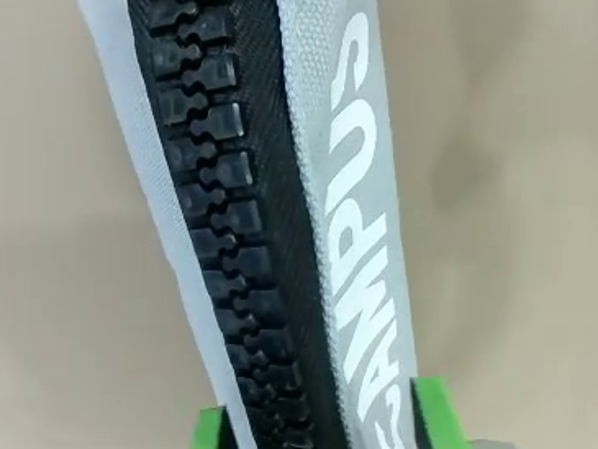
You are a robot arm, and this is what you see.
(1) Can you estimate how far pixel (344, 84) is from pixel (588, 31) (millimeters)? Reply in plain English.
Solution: It comes to 115 mm.
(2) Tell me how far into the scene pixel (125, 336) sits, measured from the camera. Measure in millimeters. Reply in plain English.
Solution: The depth is 223 mm.
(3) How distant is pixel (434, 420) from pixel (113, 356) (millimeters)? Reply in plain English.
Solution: 148 mm or so.
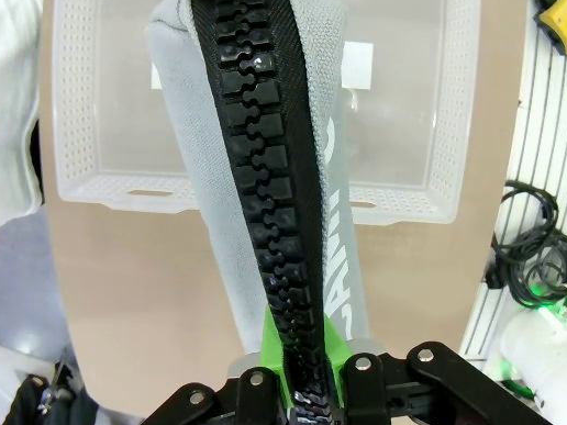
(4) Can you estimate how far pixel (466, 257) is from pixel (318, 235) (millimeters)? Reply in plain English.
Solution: It comes to 431 mm.
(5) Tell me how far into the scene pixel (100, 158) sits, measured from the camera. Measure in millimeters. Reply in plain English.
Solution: The depth is 457 mm.
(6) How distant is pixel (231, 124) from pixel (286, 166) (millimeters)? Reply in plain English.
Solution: 16 mm or so.
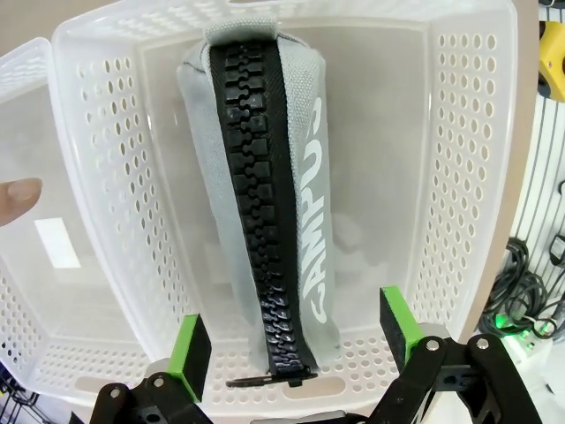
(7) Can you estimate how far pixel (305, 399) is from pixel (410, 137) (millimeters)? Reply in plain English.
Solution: It comes to 219 mm.
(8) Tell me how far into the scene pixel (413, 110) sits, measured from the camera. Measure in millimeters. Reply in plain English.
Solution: The depth is 193 mm.
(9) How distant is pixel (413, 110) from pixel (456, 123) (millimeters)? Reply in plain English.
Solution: 34 mm or so.
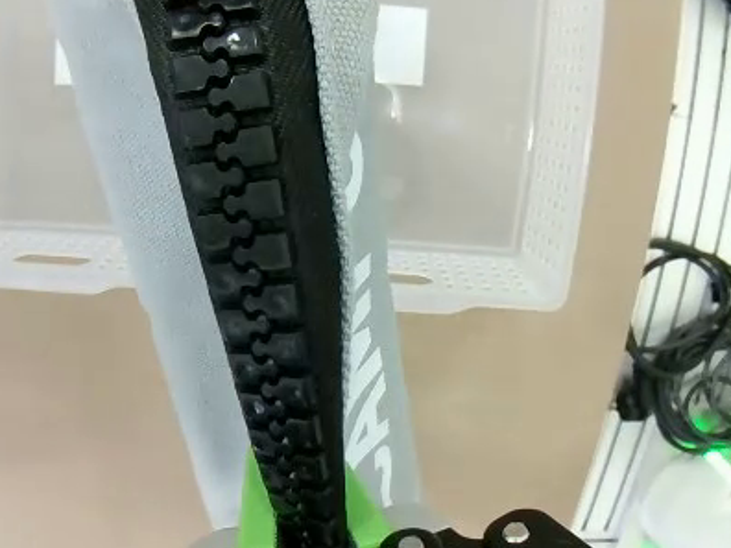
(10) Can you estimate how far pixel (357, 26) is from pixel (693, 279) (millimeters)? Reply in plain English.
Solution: It comes to 605 mm.
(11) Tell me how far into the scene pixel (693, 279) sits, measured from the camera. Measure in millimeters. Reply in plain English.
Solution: The depth is 619 mm.
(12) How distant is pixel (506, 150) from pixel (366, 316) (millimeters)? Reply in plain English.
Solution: 328 mm or so.
